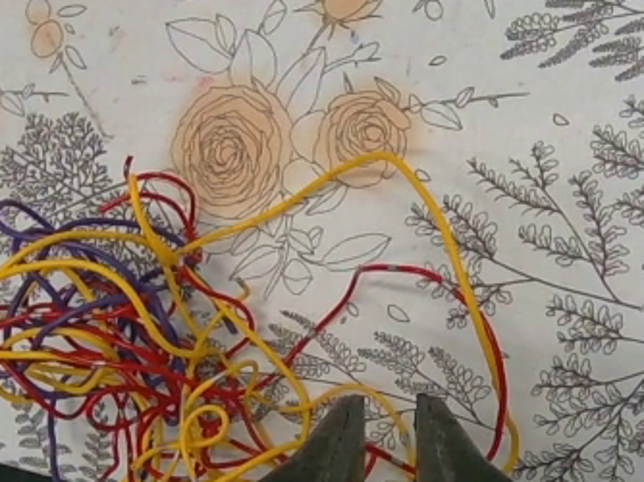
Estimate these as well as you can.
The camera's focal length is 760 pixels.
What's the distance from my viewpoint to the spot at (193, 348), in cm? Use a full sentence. In camera coordinates, the spot at (193, 348) has a depth of 21.4 centimetres.
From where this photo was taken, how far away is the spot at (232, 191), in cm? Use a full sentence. The spot at (232, 191) has a depth from the camera of 22.5 centimetres.
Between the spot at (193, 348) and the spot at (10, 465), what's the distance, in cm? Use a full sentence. distance from the spot at (193, 348) to the spot at (10, 465) is roughly 11.1 centimetres
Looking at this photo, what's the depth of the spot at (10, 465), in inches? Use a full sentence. The spot at (10, 465) has a depth from the camera of 10.9 inches.
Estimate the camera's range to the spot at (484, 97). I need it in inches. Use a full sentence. The spot at (484, 97) is at a depth of 7.7 inches.
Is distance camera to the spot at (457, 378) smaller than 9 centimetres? No.
